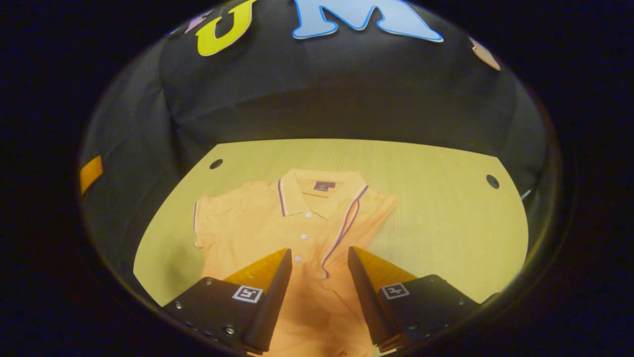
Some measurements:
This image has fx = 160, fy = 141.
How far away does the spot at (249, 117) sit from the point where this was shot, in millimeters? Just the number. 469
In terms of distance from the camera, does the spot at (421, 216) exceed the spot at (338, 296)? Yes.
Find the depth of the spot at (295, 236). Answer in millimeters. Just the number. 244
So how much further back is the spot at (320, 97) than the spot at (315, 215), then, in millimeters? Just the number. 98
What is the direct line distance between the spot at (315, 215) and the spot at (320, 97), in millimeters? Just the number. 338
camera to the spot at (184, 155) distance pls
Answer in millimeters. Just the number. 544
